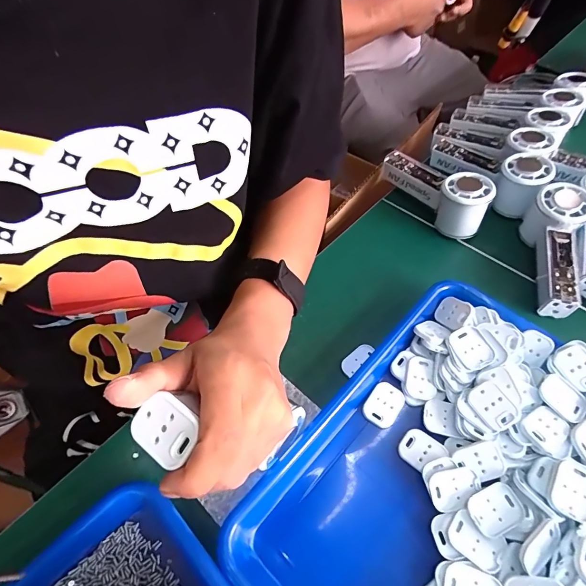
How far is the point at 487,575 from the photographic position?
0.240 metres

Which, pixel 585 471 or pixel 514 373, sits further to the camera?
pixel 514 373

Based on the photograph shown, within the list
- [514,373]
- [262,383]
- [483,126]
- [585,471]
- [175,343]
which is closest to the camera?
[262,383]

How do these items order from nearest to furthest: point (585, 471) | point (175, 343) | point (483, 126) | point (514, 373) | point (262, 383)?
point (262, 383) < point (585, 471) < point (514, 373) < point (175, 343) < point (483, 126)

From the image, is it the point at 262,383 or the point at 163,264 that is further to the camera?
the point at 163,264

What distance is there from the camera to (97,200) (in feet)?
0.779

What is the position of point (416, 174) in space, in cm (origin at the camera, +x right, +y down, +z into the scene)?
(16.0, -15.1, 46.7)

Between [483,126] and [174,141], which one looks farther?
[483,126]

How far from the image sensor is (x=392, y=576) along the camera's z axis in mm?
258

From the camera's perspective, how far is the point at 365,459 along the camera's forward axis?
0.308 meters

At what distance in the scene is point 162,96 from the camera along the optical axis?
213 mm

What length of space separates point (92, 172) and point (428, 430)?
12.36 inches

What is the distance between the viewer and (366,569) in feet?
0.866

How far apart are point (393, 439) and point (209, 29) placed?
31.8 centimetres

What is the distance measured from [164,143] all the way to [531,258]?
0.410 m

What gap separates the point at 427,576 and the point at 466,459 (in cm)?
9.0

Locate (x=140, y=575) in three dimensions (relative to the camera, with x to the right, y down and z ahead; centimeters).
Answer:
(-11.3, 21.0, 26.3)

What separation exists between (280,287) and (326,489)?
0.178 m

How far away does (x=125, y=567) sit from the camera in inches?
10.48

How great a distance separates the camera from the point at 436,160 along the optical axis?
512 millimetres

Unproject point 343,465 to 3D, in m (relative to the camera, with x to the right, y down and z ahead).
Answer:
(0.045, 0.153, 0.310)

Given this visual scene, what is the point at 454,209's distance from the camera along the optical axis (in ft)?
1.366
